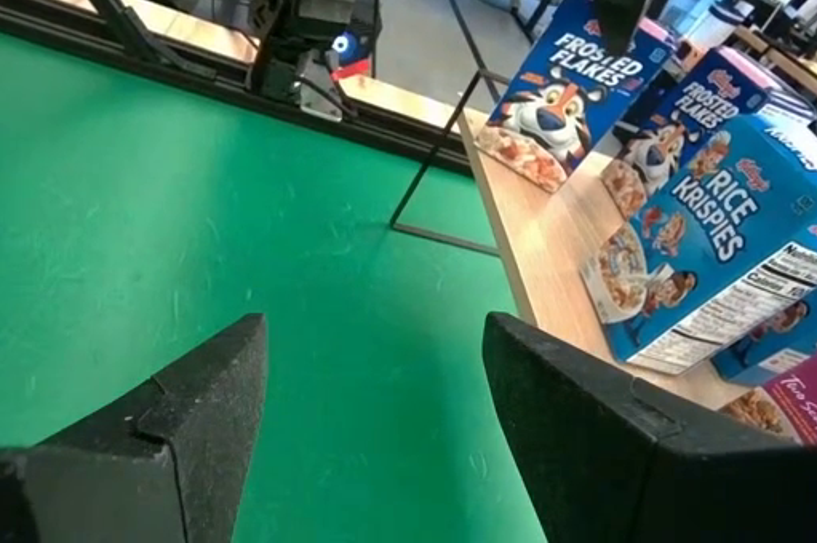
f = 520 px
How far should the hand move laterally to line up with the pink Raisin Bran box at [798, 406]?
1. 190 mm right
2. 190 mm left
1
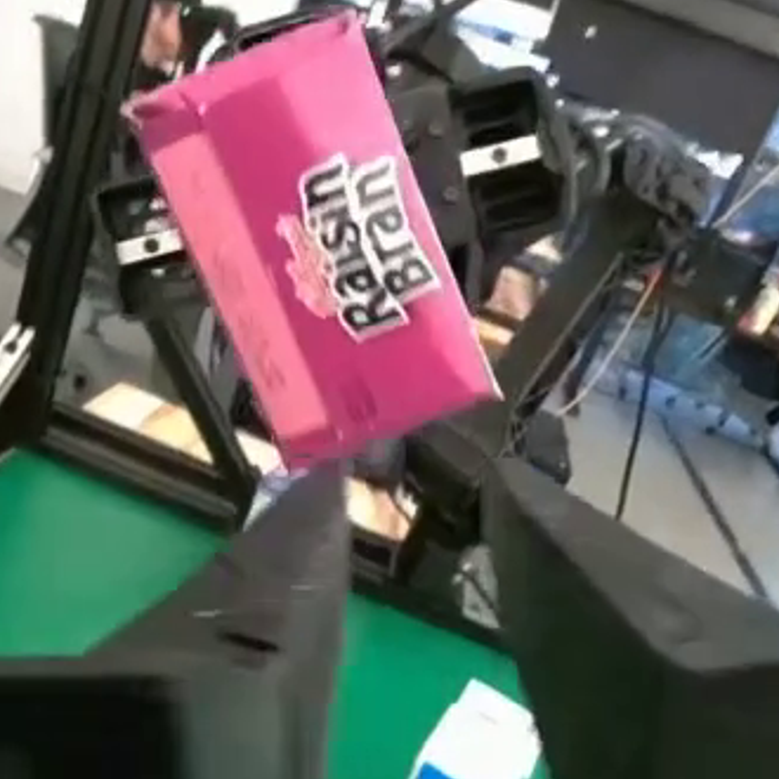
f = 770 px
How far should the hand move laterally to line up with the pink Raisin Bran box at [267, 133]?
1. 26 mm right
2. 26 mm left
2
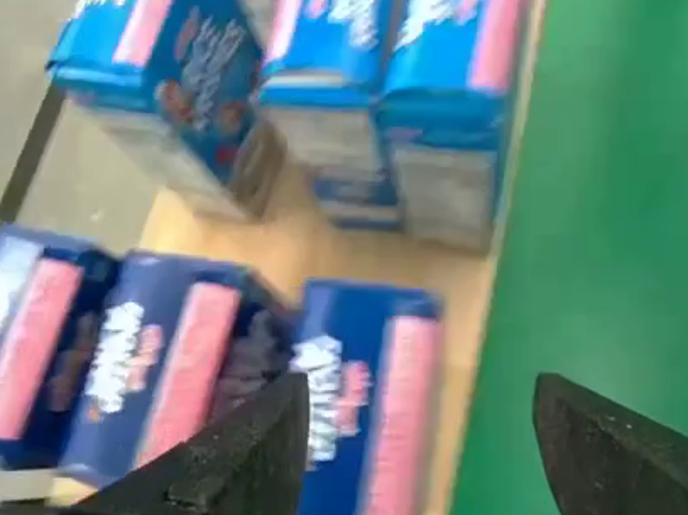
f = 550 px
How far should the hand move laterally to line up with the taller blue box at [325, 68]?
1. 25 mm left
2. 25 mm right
1
